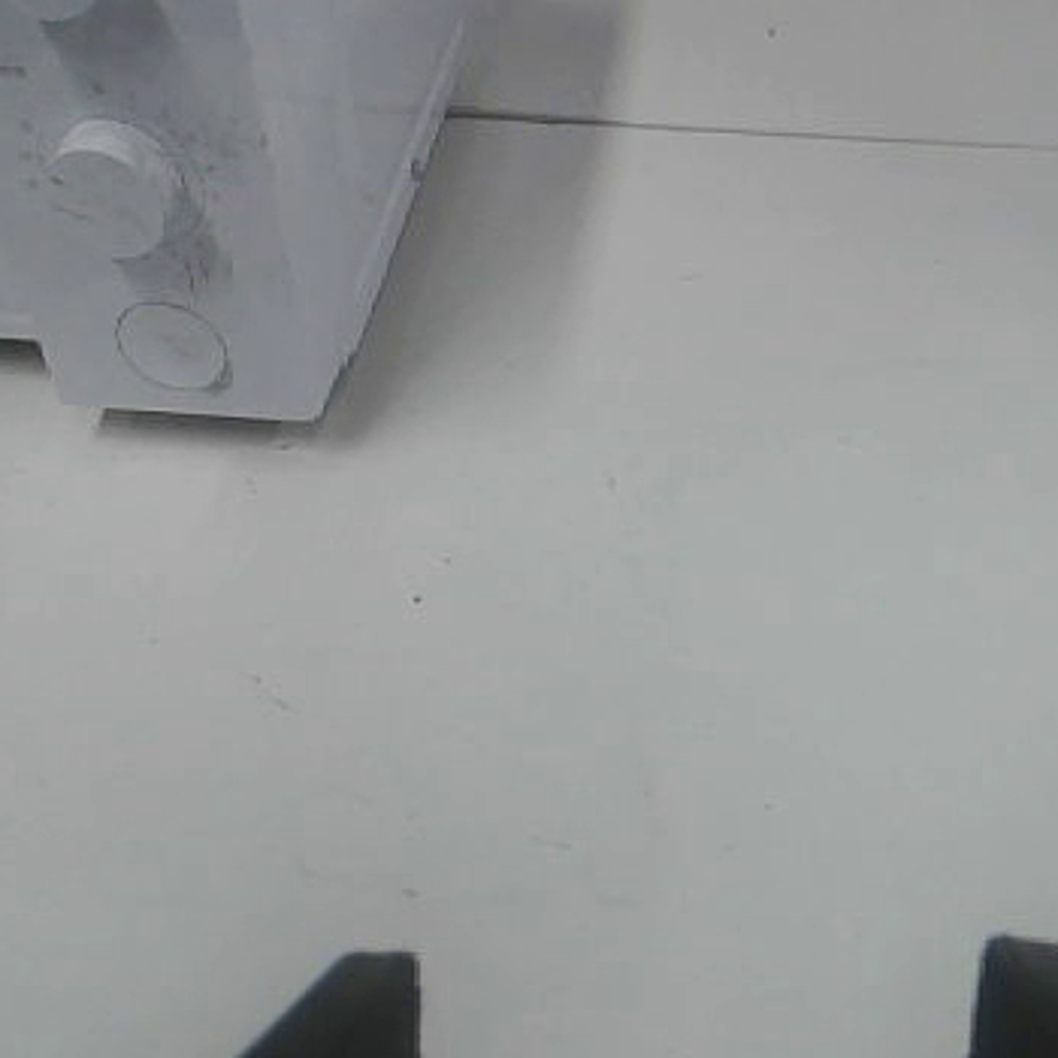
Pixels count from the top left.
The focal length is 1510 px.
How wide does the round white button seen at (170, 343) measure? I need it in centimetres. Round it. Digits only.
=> 4
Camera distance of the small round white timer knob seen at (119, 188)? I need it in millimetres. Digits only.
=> 443
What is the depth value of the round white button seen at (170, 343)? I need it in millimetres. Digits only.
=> 503
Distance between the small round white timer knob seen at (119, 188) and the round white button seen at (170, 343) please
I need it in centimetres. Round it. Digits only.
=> 7
